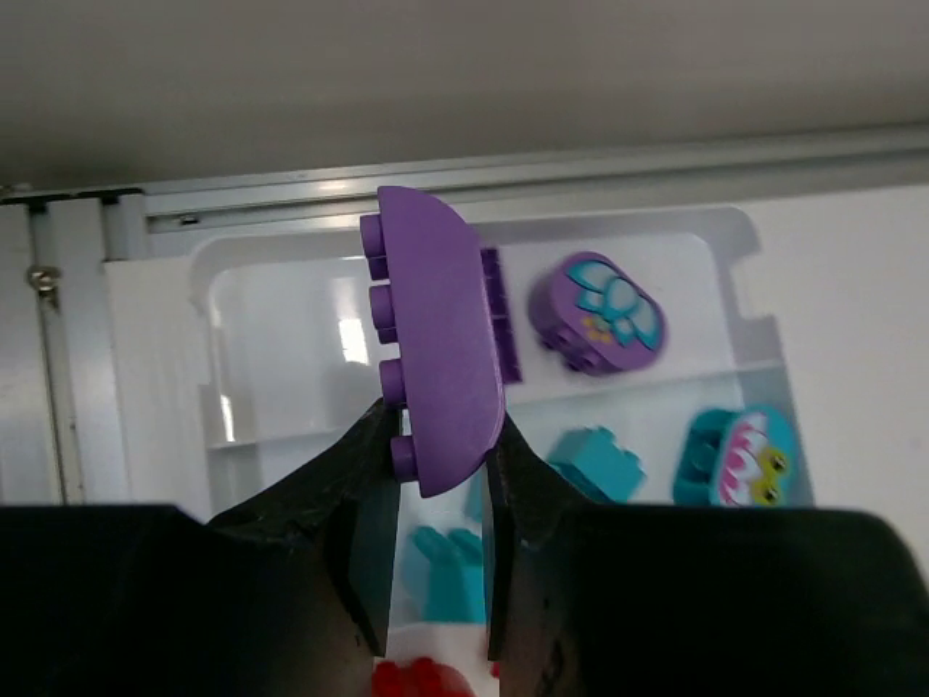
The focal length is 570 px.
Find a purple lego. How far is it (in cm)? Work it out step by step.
Position in the image: (591, 315)
Opposite edges: (547, 276), (647, 365)
Size in pixels = √((647 − 547)² + (365 − 276)²) = 134 px
True size ≈ 6.0 cm
Depth = focal length × true size ÷ size in pixels = 570 × 6.0 ÷ 134 = 25.5 cm
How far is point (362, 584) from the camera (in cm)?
9.3
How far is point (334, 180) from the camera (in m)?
0.291
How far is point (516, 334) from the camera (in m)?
0.277
